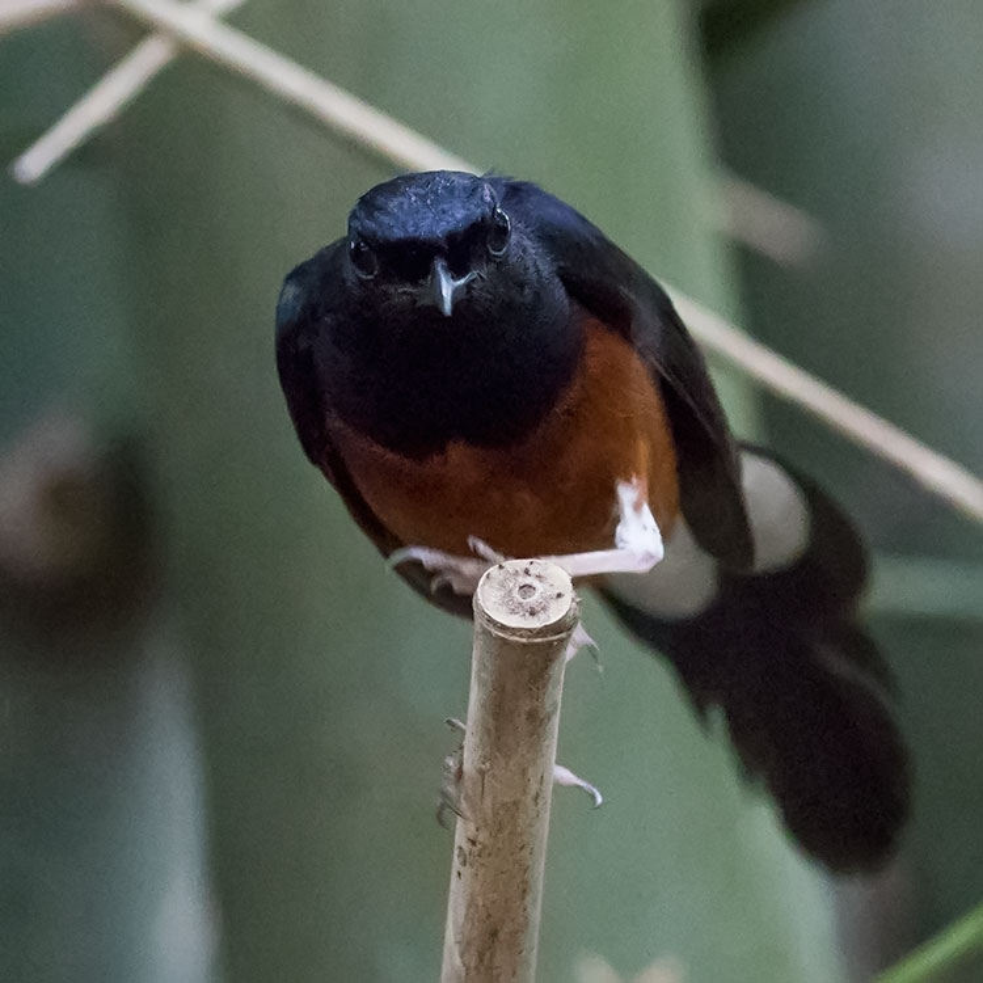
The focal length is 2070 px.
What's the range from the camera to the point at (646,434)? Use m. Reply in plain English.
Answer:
I'd say 0.305 m.
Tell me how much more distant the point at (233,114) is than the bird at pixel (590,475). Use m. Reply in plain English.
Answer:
Around 0.098 m, I think.
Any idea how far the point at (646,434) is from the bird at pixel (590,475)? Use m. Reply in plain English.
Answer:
Roughly 0.010 m.
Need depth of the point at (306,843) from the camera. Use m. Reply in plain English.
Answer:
It's roughly 0.417 m from the lens.
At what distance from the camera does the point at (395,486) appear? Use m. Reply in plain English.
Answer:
That's 0.308 m.
